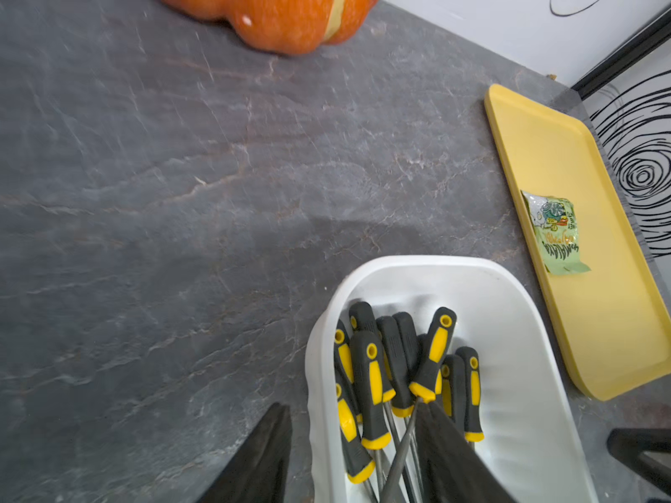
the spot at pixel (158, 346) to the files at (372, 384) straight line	119 mm
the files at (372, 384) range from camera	166 mm
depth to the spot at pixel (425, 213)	267 mm
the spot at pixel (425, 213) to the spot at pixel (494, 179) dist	134 mm
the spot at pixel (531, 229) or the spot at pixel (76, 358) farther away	the spot at pixel (531, 229)
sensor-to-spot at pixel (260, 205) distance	204 mm
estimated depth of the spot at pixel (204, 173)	196 mm
